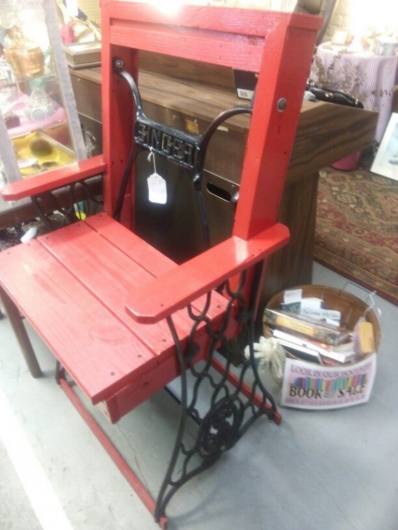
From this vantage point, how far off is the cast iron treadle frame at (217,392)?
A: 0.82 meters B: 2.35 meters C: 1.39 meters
C
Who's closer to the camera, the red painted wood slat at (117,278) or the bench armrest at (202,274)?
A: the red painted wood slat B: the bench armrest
B
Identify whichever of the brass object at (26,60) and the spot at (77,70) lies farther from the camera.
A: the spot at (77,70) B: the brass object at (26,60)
A
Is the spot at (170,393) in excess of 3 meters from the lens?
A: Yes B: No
B
